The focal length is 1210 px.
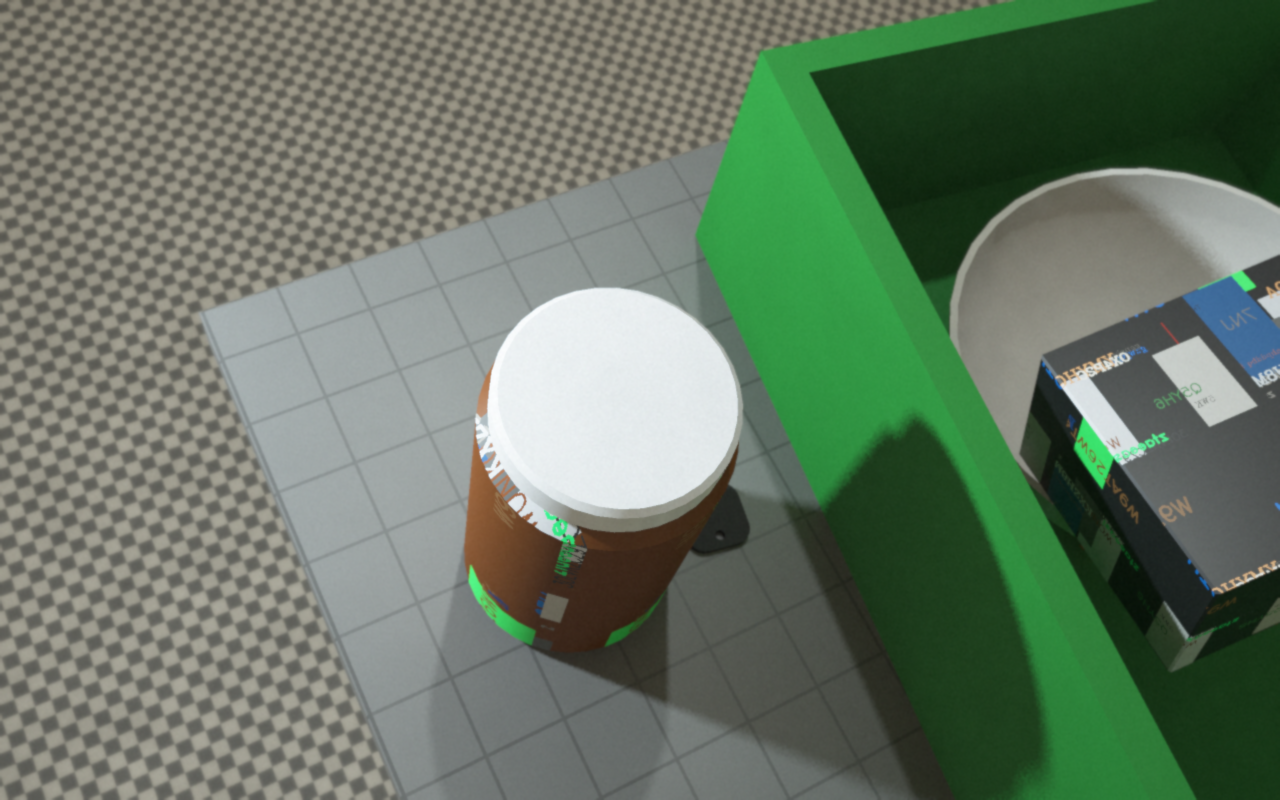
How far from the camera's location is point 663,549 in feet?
1.170

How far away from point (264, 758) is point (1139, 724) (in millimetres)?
1083

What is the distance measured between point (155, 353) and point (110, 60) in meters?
0.446

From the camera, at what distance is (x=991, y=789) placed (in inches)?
16.71

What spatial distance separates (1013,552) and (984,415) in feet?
0.146

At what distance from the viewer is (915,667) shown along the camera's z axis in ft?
1.491

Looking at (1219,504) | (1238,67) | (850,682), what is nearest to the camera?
(1219,504)

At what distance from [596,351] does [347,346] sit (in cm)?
18.0

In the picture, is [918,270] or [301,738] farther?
[301,738]

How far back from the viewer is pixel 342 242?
1533mm

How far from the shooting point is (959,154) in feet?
1.776

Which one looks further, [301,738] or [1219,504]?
[301,738]

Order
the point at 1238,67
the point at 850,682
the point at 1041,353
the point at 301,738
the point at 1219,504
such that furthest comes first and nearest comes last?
the point at 301,738, the point at 1238,67, the point at 1041,353, the point at 850,682, the point at 1219,504

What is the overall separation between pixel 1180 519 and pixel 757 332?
0.196 m

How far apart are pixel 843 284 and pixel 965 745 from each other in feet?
0.559

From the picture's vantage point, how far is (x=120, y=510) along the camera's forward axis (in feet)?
4.397

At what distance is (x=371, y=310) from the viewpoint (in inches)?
19.81

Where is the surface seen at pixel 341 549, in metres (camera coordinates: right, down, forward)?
(-0.112, 0.056, 0.457)

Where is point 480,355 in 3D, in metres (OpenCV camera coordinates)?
(-0.066, -0.018, 0.502)

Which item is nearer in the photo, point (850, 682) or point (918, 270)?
point (850, 682)

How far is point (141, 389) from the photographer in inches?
55.32

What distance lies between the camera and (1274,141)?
0.589m

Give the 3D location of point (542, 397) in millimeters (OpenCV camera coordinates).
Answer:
(-27, -1, 341)
